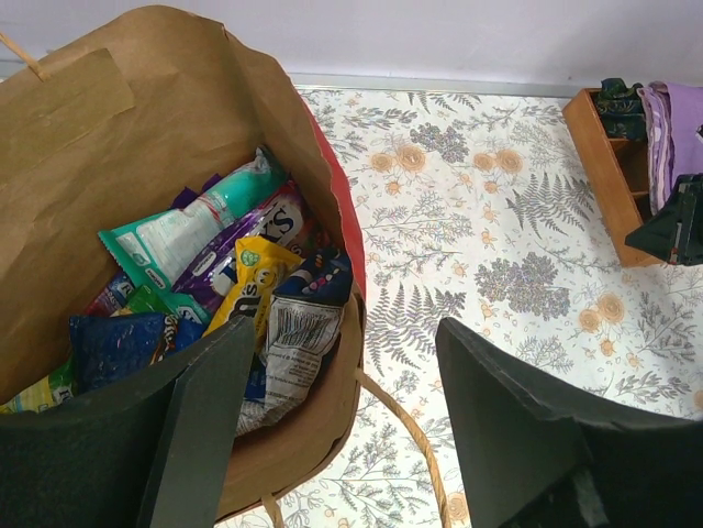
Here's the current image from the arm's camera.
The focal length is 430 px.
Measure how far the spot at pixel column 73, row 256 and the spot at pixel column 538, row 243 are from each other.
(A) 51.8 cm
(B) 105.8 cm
(A) 51.8 cm
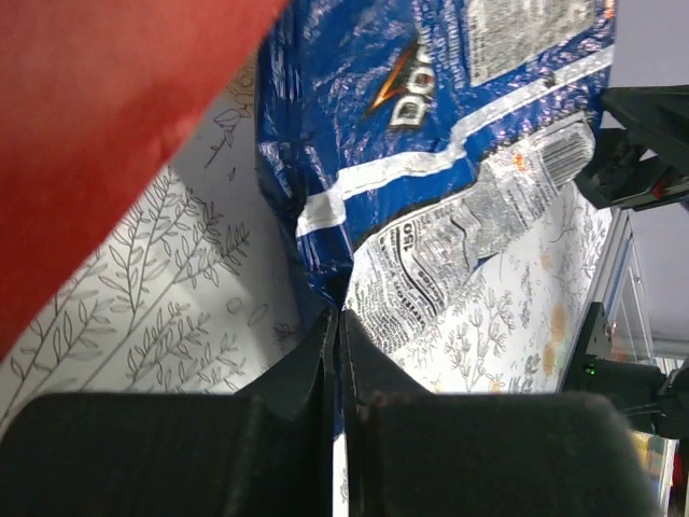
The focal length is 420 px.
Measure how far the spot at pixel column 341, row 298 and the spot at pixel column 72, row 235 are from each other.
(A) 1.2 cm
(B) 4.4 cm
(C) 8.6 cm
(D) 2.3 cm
(C) 8.6 cm
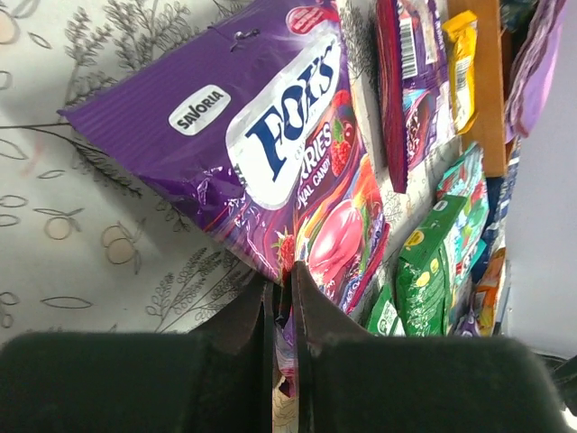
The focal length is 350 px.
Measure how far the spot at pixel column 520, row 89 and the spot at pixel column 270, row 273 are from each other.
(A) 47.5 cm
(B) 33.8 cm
(A) 47.5 cm
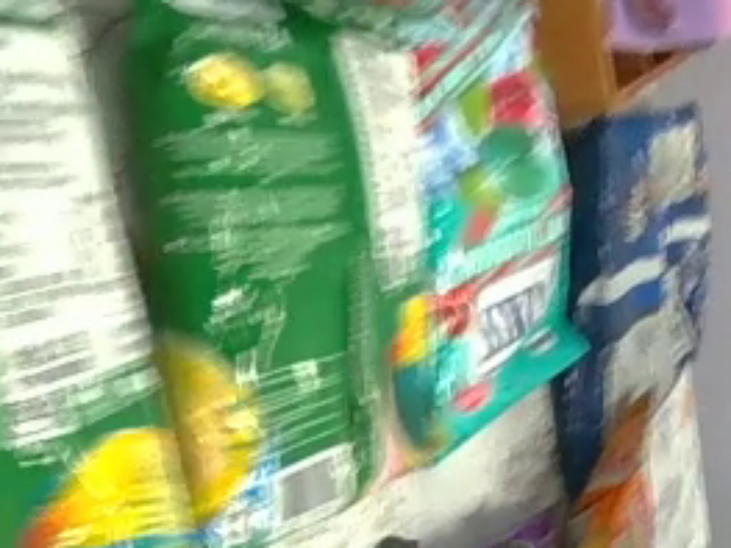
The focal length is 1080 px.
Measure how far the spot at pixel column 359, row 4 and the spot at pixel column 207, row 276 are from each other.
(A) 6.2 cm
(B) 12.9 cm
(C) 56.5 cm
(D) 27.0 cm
(B) 12.9 cm
